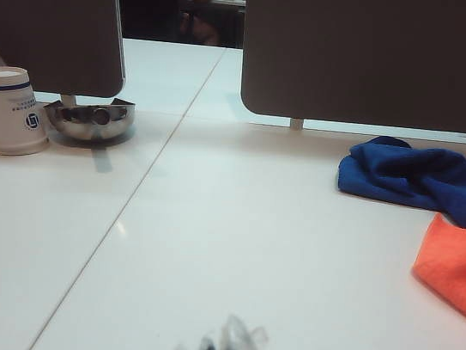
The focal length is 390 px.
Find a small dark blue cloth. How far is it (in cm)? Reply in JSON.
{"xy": [436, 180], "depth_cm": 48.6}
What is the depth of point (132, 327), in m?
0.285
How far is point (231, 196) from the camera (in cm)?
46.2
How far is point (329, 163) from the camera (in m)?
0.570
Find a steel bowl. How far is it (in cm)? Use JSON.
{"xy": [93, 122], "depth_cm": 52.7}
